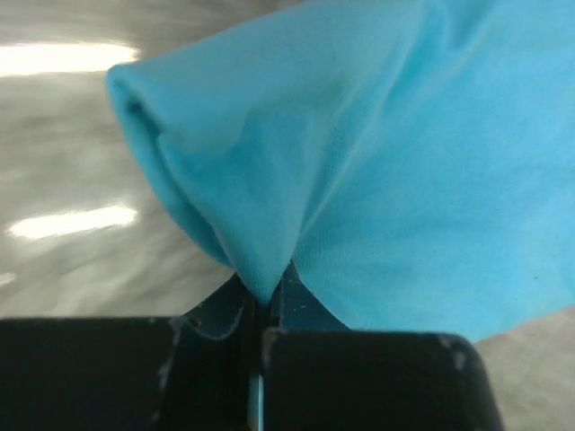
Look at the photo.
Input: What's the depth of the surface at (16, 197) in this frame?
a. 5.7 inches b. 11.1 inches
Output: a. 5.7 inches
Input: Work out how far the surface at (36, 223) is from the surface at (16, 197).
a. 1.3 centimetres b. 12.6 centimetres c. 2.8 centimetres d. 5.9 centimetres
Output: a. 1.3 centimetres
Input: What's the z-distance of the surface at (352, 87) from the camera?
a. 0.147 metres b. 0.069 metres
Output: a. 0.147 metres
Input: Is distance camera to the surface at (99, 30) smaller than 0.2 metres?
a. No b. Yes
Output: b. Yes
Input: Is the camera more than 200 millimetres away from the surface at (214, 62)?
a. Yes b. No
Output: b. No
